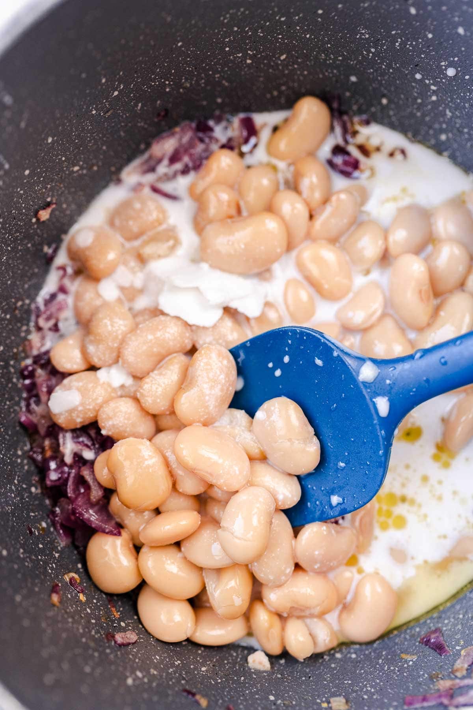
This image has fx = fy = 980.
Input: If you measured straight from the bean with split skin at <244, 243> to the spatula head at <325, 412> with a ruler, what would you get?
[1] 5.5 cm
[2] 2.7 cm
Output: 1
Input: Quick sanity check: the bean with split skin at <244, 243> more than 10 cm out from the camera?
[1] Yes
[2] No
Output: 1
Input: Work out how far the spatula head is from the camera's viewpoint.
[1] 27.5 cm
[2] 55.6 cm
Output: 1
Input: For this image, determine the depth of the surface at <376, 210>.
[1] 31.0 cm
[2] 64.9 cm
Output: 1
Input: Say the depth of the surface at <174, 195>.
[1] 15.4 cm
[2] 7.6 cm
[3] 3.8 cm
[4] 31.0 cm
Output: 4
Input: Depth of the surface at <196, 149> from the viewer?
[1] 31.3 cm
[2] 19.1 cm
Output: 1
